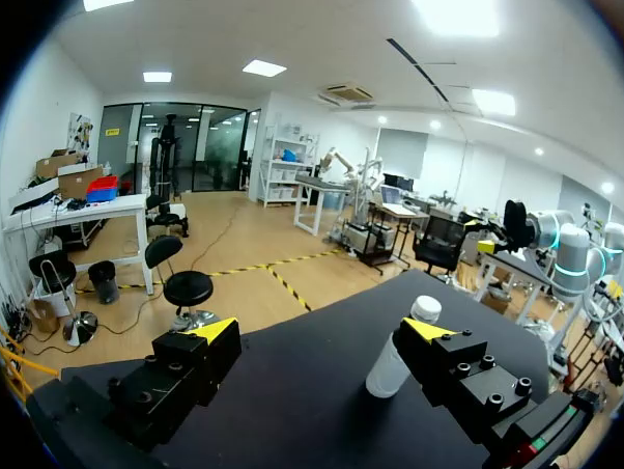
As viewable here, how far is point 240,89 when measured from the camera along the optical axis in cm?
356.4

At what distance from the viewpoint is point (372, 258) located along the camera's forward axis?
2464 millimetres

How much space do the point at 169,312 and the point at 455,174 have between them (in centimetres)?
436.7

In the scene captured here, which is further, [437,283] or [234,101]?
[234,101]

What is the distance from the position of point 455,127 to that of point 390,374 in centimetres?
370.6

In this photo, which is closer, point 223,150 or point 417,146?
point 417,146

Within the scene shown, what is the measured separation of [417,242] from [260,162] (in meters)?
3.36

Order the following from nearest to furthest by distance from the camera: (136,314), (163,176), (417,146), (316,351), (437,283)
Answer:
1. (316,351)
2. (437,283)
3. (136,314)
4. (163,176)
5. (417,146)

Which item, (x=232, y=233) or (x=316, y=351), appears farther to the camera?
(x=232, y=233)

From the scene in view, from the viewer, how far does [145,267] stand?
1.29m

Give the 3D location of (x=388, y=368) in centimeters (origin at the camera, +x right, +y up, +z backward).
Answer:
(11.3, -20.1, -27.0)

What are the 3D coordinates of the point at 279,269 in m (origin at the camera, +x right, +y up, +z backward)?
(-0.323, -0.344, -2.145)

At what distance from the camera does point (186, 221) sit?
2502mm

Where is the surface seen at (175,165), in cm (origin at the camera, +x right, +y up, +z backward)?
(-177.0, 90.0, -235.7)

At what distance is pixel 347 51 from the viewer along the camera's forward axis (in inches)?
66.30

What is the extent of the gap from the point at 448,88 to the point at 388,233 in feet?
6.34

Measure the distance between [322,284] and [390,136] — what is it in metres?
3.58

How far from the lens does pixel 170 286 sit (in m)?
1.04

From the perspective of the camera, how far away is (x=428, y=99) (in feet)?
7.35

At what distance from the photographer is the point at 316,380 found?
1.075 ft

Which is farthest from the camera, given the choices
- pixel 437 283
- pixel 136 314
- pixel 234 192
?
pixel 234 192

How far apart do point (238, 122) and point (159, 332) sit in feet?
16.02

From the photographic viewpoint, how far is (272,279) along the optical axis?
1.96m
